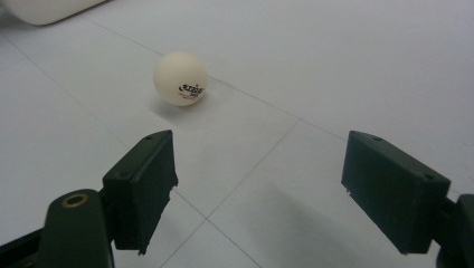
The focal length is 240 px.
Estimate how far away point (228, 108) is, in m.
0.187
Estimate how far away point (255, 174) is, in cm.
14.5
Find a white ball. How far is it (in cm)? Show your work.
Position in the image: (180, 75)
Edge pixels: (154, 79), (206, 79)
Size in the image = 206 - 154 = 52 px
True size: about 3.6 cm
Depth = focal length * true size / size in the image = 240 * 3.6 / 52 = 16.6 cm
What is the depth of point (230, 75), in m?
0.215
